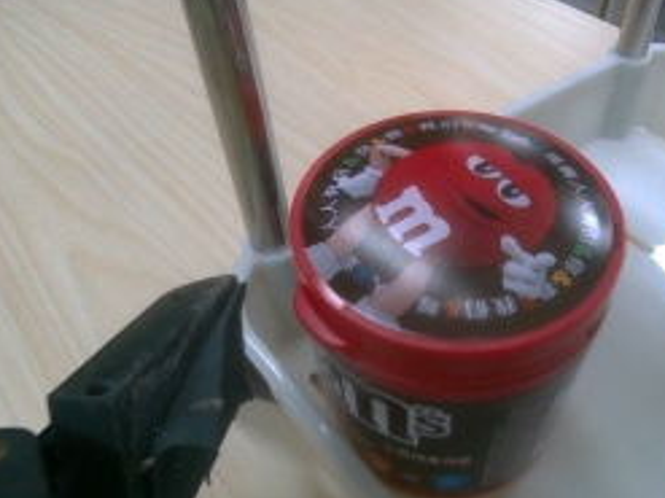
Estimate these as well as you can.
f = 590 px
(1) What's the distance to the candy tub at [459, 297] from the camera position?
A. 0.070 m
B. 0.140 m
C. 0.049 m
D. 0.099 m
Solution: D. 0.099 m
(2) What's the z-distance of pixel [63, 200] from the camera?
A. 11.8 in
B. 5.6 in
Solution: A. 11.8 in
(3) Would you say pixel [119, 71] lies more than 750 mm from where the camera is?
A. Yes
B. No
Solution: B. No
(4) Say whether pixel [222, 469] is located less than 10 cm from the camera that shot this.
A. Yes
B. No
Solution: B. No
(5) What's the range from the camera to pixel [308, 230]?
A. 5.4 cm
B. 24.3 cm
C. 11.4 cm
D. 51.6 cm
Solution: C. 11.4 cm
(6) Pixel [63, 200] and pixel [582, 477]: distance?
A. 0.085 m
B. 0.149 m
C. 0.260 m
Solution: C. 0.260 m
